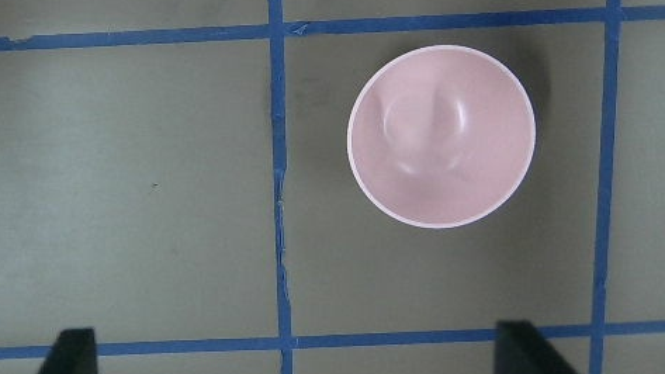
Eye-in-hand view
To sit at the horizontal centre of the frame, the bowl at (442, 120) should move left.
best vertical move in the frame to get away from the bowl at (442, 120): down
